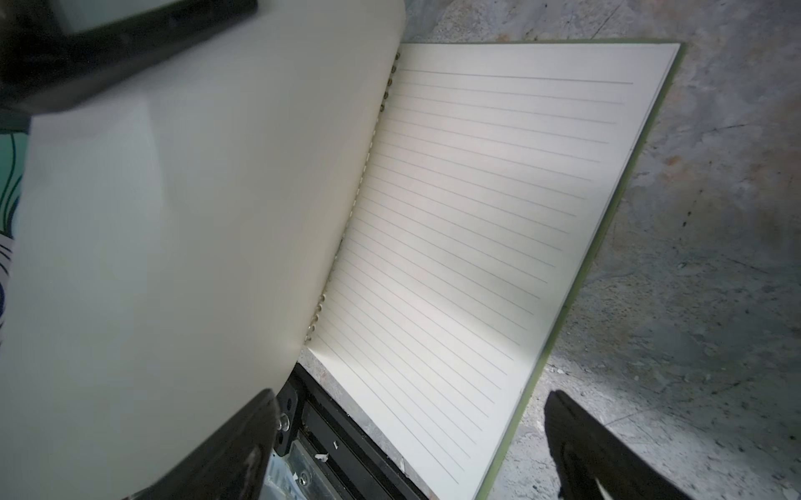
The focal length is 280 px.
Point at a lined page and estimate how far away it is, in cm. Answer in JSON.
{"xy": [510, 127], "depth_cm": 17.2}
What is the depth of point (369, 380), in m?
0.22
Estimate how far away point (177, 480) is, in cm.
6.0
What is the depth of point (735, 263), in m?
0.12
